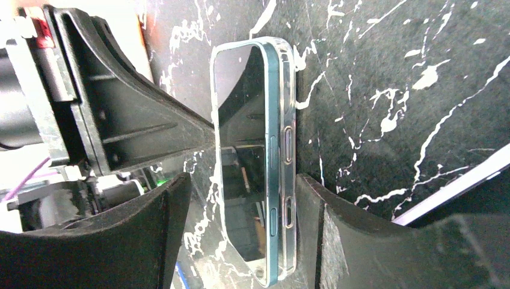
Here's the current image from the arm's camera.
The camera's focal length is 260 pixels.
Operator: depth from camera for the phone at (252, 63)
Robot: 141 mm
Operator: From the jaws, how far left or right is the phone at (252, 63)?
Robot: 7 mm right
